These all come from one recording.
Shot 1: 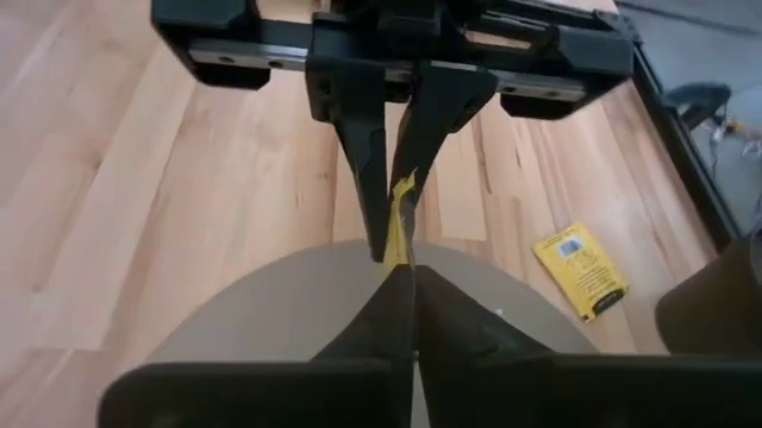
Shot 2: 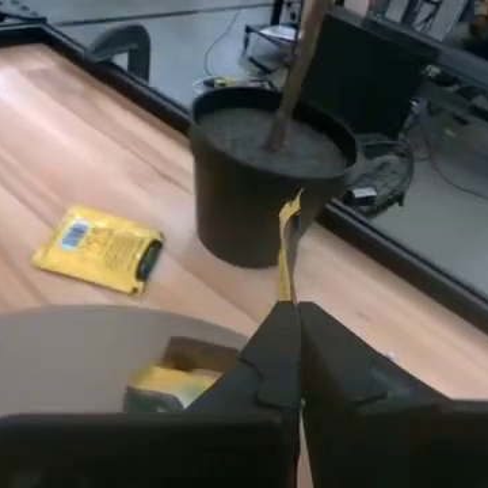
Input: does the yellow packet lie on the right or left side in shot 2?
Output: left
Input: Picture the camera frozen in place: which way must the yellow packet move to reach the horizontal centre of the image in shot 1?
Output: left
